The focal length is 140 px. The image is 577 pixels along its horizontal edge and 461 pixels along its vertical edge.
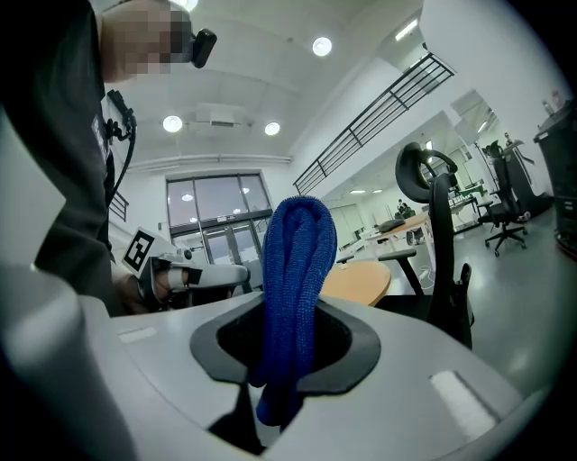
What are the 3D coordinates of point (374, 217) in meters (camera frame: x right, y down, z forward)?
(4.913, -0.403, 6.991)

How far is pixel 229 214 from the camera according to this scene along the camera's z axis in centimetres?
439.3

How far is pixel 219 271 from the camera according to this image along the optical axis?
0.16 metres

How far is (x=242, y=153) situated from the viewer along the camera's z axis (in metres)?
4.69

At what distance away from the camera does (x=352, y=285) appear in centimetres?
72.4

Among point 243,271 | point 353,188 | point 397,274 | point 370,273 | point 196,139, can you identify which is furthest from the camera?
point 353,188

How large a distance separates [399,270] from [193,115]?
235.82 inches

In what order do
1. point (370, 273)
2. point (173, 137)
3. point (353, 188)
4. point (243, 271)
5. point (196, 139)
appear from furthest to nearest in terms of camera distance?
point (353, 188), point (196, 139), point (173, 137), point (370, 273), point (243, 271)

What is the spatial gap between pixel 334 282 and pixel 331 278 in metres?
0.10

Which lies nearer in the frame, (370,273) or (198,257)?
(370,273)

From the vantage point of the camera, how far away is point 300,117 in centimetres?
414.5

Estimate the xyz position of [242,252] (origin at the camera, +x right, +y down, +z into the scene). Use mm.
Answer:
(-1483, 902, 4190)

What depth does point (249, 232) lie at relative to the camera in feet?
14.86

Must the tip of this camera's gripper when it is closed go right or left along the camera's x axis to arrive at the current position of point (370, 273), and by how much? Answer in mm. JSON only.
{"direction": "right", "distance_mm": 543}

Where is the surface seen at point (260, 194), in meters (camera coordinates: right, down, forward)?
(-1.106, -1.164, 5.209)

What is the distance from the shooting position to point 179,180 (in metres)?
3.87

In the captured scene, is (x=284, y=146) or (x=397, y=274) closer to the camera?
(x=397, y=274)

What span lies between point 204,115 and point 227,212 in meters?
3.05

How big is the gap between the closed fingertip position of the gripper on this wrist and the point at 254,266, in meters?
4.45

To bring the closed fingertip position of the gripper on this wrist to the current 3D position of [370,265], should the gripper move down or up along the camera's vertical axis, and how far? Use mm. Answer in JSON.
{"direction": "down", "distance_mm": 260}

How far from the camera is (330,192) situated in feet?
14.45

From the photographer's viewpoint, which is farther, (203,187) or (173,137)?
(203,187)

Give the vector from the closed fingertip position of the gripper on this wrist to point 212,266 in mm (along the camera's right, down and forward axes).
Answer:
(-91, 2, 52)

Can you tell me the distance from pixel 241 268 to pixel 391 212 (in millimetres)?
8225

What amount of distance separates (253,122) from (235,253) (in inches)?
172.52

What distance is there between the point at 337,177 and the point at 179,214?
5105 millimetres

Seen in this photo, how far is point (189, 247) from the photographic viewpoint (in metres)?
3.49
